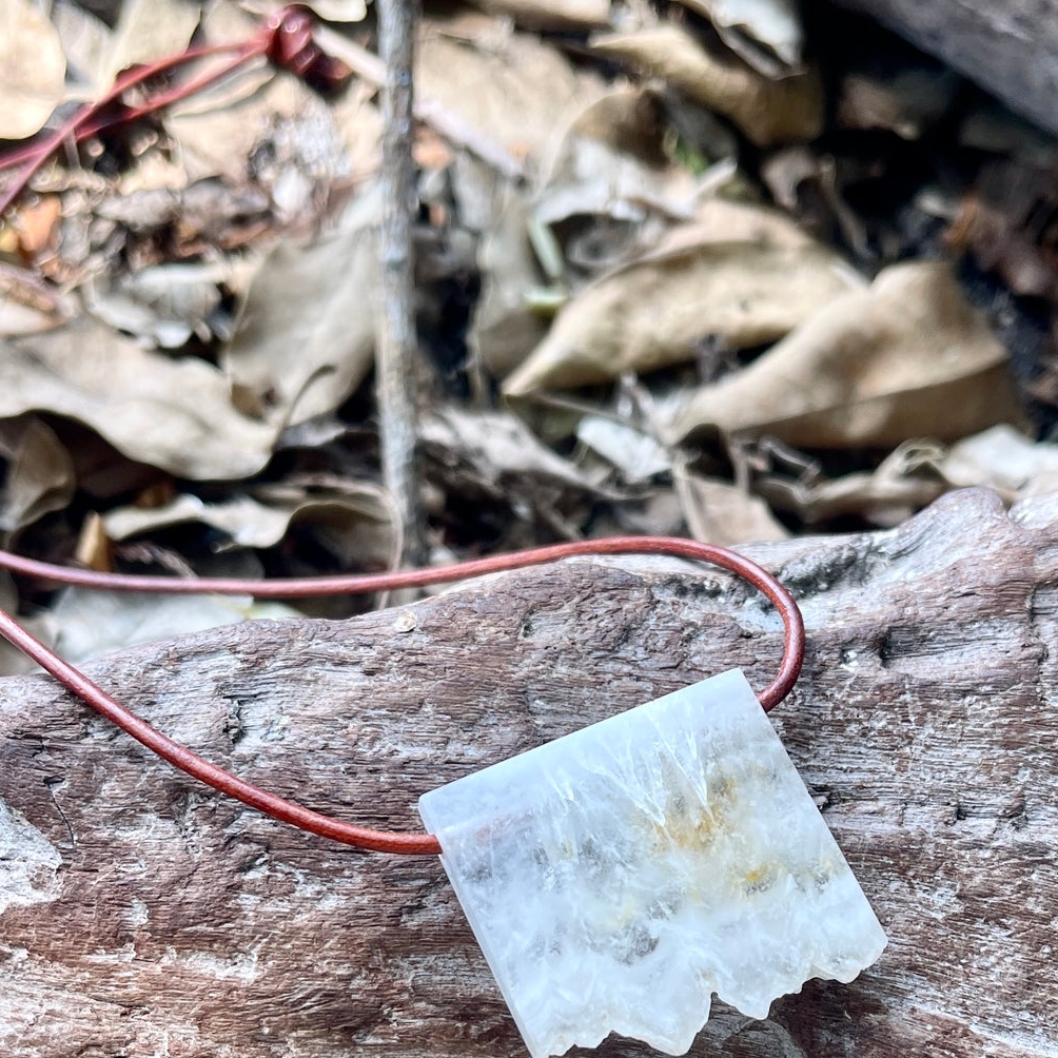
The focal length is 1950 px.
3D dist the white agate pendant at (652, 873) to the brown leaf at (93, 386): 10.4 cm
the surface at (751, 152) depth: 26.9 cm
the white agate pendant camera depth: 17.8 cm
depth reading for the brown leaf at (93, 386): 24.0 cm
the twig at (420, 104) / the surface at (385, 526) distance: 6.6 cm
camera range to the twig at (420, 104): 27.0 cm
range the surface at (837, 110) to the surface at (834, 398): 4.6 cm
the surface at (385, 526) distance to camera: 24.3 cm
